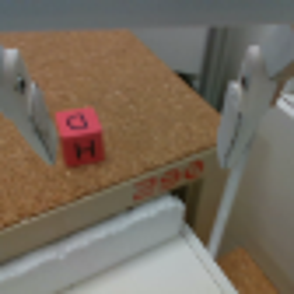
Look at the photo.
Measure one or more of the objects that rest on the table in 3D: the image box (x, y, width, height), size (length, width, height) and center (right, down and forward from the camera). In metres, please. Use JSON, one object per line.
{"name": "red letter cube", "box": [56, 108, 49, 60], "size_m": [0.037, 0.036, 0.035], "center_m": [-0.061, -0.008, 0.333]}

